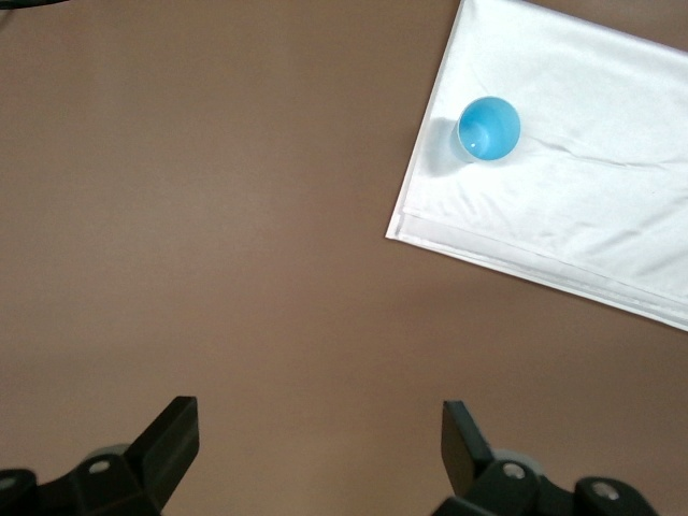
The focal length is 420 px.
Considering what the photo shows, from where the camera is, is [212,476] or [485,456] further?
[212,476]

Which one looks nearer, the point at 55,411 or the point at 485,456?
the point at 485,456

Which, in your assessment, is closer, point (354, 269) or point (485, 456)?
point (485, 456)

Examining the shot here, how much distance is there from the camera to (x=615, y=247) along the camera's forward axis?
23.16 inches

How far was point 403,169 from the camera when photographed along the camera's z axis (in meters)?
0.58

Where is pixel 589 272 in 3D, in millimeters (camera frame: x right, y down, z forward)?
(346, 14, 591)

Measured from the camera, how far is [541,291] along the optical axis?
598 millimetres

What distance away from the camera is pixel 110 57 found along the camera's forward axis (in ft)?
1.87

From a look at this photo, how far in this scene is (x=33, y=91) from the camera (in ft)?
1.88

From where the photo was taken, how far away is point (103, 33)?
0.56 meters

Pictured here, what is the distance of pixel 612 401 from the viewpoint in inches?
24.21

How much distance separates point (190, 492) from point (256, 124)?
55.9cm

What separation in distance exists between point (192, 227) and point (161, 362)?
207 millimetres

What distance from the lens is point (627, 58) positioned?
0.56 m

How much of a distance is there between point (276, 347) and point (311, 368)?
59 mm

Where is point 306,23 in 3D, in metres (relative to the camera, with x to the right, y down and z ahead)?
(-0.055, -0.326, 0.563)

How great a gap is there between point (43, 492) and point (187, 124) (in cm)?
55.7

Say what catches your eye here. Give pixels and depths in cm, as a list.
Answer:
- cup (489, 128): 56.4 cm
